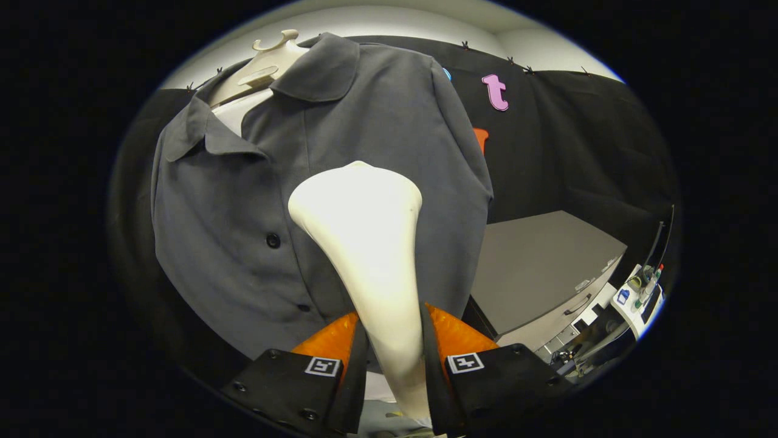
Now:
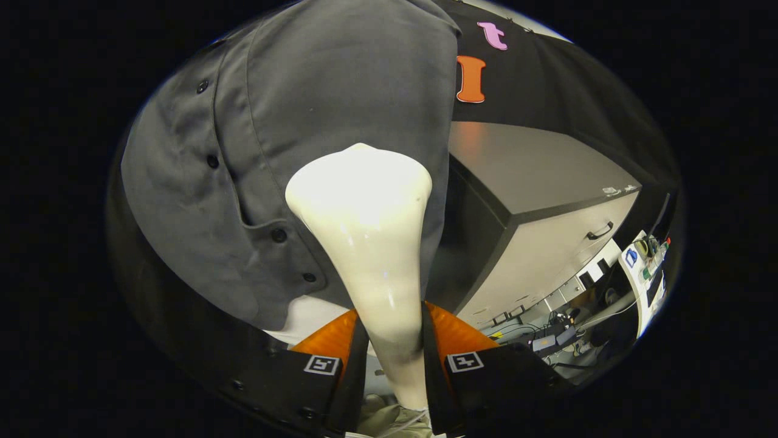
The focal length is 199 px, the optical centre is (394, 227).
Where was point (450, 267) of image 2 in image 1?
hidden
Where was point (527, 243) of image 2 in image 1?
[512, 337]
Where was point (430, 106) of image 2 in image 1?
[461, 276]
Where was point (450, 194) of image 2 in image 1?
[465, 309]
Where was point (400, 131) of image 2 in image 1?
[441, 292]
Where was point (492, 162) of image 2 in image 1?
[494, 288]
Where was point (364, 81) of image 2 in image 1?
[422, 264]
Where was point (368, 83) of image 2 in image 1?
[425, 265]
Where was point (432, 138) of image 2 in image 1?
[459, 294]
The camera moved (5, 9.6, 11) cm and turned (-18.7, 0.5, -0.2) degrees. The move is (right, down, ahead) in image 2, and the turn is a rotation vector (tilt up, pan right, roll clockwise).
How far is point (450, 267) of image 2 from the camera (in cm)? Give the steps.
In image 1: hidden, so can't triangulate
Estimated depth ≈ 25.8 cm
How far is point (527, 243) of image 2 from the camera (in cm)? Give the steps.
In image 1: (512, 337)
Lens distortion: too large to triangulate
Estimated depth ≈ 15.9 cm
